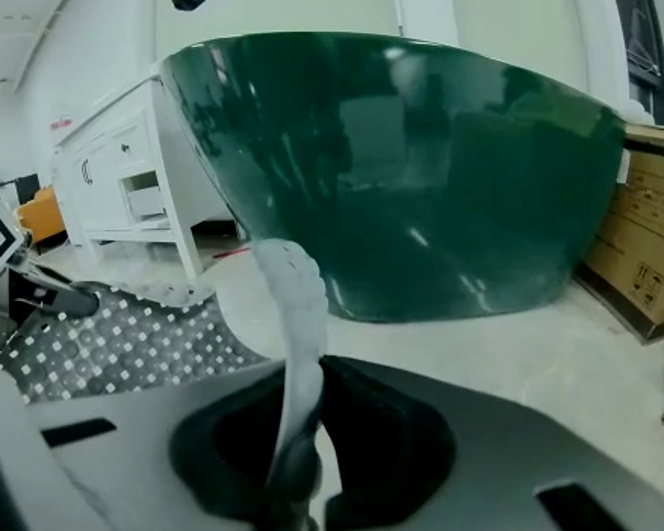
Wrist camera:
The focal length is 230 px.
**Question:** what's the real distance the spot at x=229, y=280 to the spot at x=171, y=171
[1] 45.4 cm
[2] 26.7 cm
**Answer:** 1

**Question:** what's the real distance the spot at x=247, y=271 to the spot at x=363, y=298
[1] 27.3 cm
[2] 53.6 cm
**Answer:** 2

**Question:** what's the real distance the spot at x=141, y=262 to the spot at x=515, y=282
[1] 221.2 cm
[2] 104.6 cm
[3] 152.1 cm
[4] 321.7 cm
**Answer:** 3

**Question:** Does the spot at x=247, y=271 fall at a range of less than 200 cm from the camera?
[1] Yes
[2] No
**Answer:** 1

